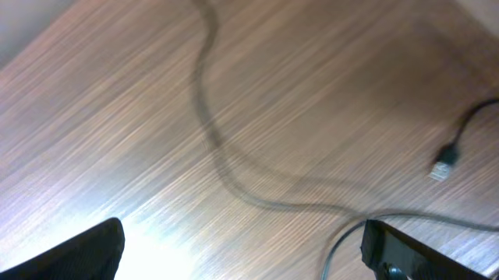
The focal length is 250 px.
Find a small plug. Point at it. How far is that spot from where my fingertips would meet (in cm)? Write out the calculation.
Where the fingertips would meet: pixel (246, 232), depth: about 9.5 cm
Small plug: pixel (447, 155), depth: about 24.4 cm
Ahead = object depth - fingertip depth = 24.4 - 9.5 = 14.9 cm
Right of the fingertips: about 19.6 cm
Down from the fingertips: about -1.9 cm
Total distance = sqrt(ahead^2 + right^2 + down^2) = sqrt(14.9^2 + 19.6^2 + (-1.9)^2) = 24.7 cm
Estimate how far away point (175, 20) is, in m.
0.287
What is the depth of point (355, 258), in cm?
24.7
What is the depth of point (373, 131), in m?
0.254
